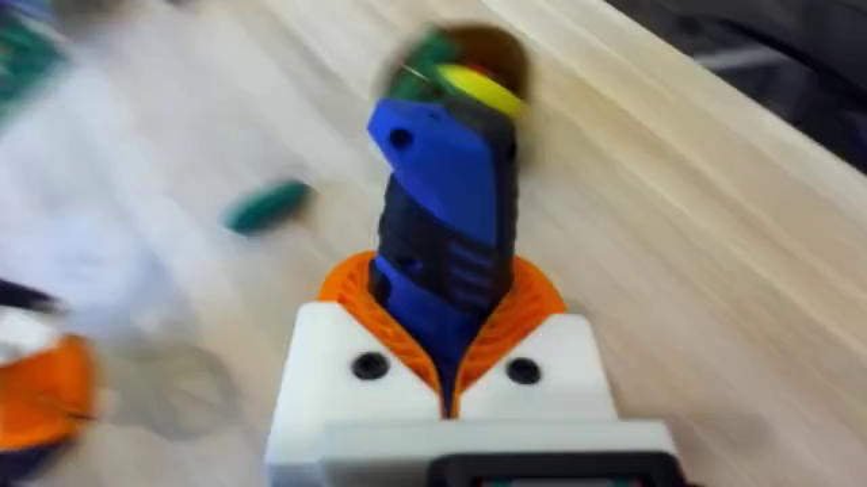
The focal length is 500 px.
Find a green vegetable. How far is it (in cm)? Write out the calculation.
Position in the image: (272, 203)
Edges: (227, 226), (307, 186)
Size in pixels = √((307 - 227)² + (226 - 186)²) = 89 px
Real size ≈ 9.1 cm
Distance from the camera = focal length × real size / size in pixels = 500 × 9.1 / 89 = 51.1 cm
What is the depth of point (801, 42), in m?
0.963
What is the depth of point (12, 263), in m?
0.573
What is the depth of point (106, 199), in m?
0.583
